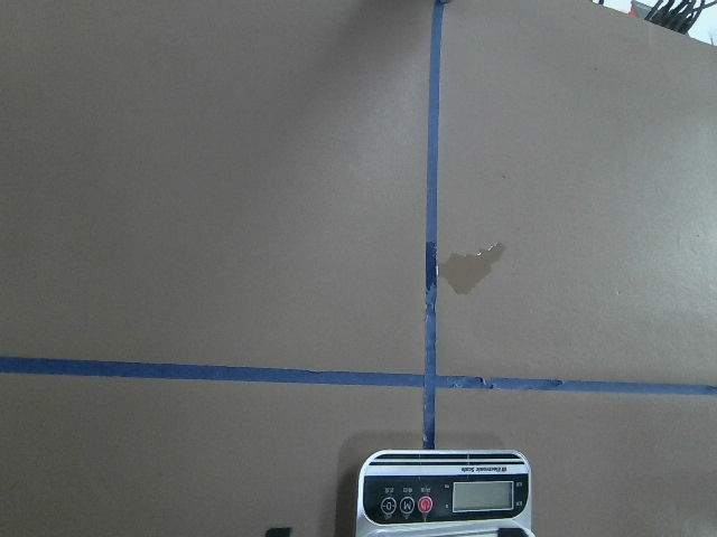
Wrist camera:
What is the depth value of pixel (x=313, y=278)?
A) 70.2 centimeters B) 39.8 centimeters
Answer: B
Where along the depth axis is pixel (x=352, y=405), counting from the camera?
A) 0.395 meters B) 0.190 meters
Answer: A
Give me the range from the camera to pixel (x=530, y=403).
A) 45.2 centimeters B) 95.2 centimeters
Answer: A
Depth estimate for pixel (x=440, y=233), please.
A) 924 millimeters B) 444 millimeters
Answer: B
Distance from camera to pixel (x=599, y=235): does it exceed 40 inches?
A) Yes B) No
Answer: B
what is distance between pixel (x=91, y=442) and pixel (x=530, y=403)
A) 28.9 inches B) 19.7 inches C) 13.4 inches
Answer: C
